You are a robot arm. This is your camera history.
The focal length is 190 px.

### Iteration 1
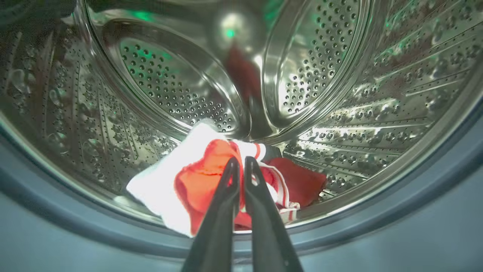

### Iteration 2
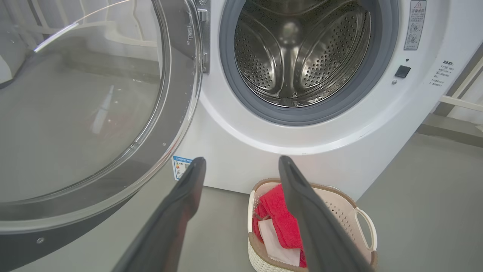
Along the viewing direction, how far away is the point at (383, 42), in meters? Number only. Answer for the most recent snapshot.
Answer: 0.337
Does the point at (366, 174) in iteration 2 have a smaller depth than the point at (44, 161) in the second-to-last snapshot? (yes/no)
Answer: no
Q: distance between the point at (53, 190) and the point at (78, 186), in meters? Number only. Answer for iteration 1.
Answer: 0.020
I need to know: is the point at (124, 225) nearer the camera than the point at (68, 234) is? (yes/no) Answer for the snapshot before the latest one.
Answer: no
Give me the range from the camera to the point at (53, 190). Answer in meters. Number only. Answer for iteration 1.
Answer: 0.147
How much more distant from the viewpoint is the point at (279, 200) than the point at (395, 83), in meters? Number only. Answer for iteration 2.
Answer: 0.107
